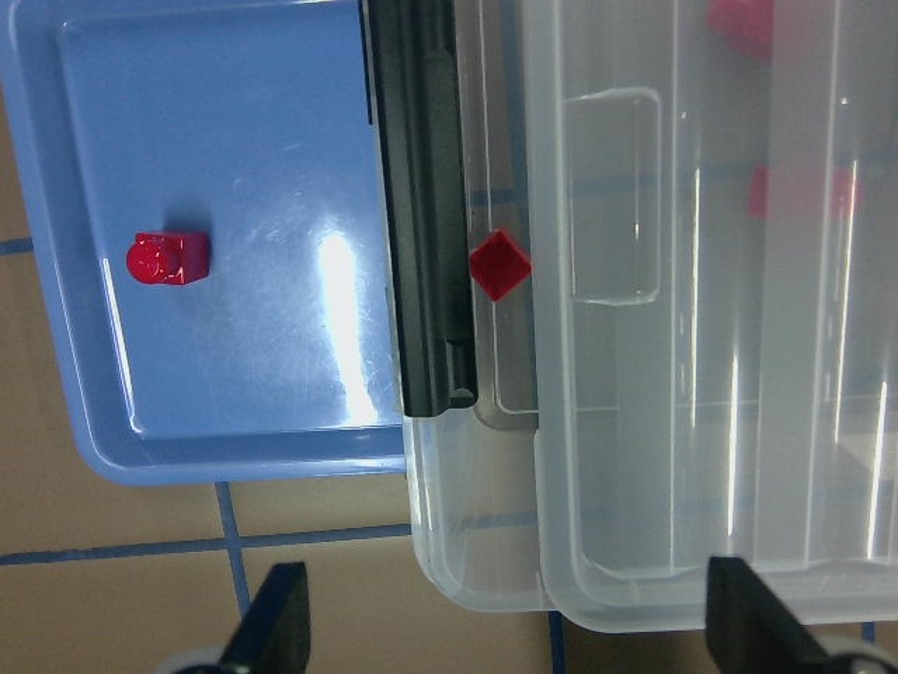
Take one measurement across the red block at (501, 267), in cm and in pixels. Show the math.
Actual span ≈ 3.3 cm
Opposite edges: (481, 243), (517, 286)
Apparent span = √((517 - 481)² + (286 - 243)²) = 56 px
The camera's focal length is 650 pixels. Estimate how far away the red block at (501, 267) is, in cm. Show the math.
Depth = focal length × actual span / apparent span = 650 × 3.3 / 56 = 38.3 cm
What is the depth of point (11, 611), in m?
0.511
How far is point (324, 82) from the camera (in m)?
0.411
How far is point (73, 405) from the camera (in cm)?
43.9
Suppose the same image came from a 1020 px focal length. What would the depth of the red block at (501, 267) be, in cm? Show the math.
Depth = focal length × actual span / apparent span = 1020 × 3.3 / 56 = 60.1 cm
